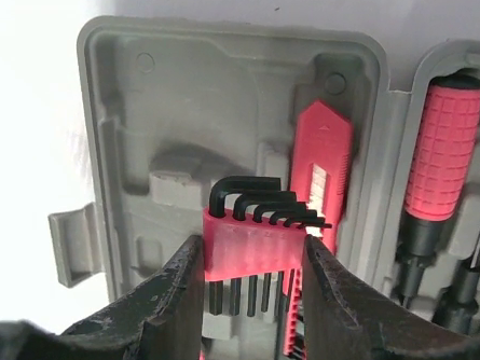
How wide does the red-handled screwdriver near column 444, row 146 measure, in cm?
1.9 cm
